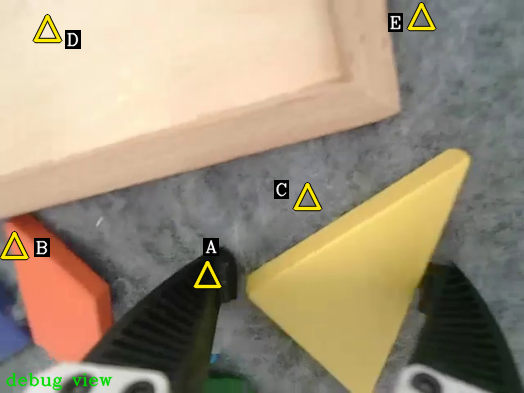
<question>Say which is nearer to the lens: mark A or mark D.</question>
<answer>mark D</answer>
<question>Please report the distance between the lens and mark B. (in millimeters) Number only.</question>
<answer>110</answer>
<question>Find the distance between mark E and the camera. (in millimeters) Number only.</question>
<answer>80</answer>
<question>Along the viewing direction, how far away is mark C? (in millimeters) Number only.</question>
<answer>104</answer>
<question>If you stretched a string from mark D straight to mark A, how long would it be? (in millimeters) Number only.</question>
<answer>72</answer>
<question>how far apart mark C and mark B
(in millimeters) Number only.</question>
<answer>88</answer>
